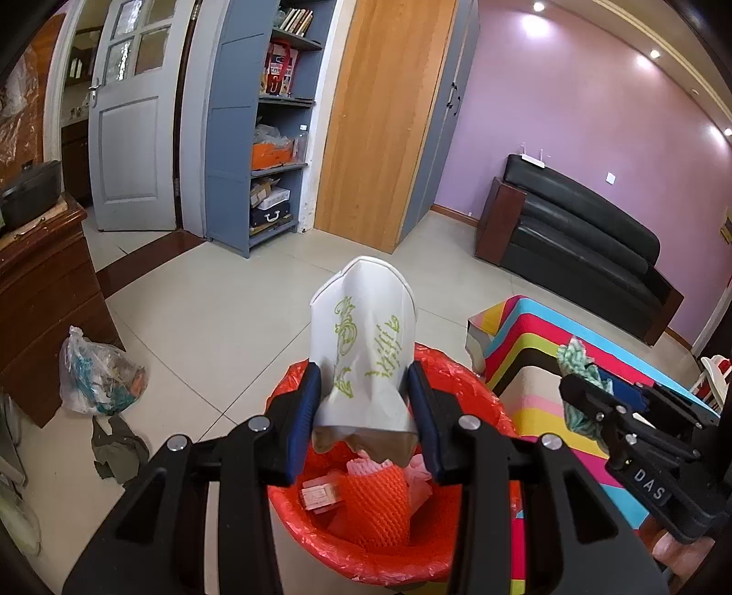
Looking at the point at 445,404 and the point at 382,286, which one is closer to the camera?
the point at 445,404

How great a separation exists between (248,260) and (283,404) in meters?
1.254

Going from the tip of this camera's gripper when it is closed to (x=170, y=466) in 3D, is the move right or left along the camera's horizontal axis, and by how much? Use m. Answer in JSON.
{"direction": "left", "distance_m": 0.050}

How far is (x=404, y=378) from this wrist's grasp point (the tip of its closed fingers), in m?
0.031

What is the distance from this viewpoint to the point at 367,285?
0.110 m

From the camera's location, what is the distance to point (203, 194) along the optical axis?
115.5cm

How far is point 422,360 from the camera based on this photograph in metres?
0.332

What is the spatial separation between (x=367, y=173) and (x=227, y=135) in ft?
2.364

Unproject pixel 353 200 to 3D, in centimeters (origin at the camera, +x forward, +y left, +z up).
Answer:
(145.2, 6.1, 53.9)

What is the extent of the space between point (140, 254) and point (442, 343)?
1.483 metres

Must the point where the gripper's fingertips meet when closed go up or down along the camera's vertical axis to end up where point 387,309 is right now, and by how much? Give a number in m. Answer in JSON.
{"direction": "up", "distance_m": 0.031}

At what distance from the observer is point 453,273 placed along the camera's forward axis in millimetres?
1511

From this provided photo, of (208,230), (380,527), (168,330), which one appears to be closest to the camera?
(380,527)

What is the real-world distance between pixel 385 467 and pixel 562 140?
2602mm

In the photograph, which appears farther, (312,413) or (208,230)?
(208,230)

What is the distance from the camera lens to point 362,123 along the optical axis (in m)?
1.214

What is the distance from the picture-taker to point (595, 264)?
1401mm

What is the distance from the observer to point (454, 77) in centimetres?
120.4

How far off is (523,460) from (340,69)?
5.269 feet

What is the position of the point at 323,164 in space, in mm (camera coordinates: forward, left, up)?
(1405, 224, 745)

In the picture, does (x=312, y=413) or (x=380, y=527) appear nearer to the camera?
(x=312, y=413)

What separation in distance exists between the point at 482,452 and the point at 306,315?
972 mm

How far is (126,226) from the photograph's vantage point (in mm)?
1232

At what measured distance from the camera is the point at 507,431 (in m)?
0.258

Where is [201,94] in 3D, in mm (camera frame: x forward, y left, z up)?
(860, 744, 939)

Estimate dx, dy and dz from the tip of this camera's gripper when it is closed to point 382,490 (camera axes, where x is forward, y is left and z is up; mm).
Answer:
(157, -22, -196)

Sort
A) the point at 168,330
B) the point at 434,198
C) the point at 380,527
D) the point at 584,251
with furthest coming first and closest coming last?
the point at 434,198 → the point at 584,251 → the point at 168,330 → the point at 380,527
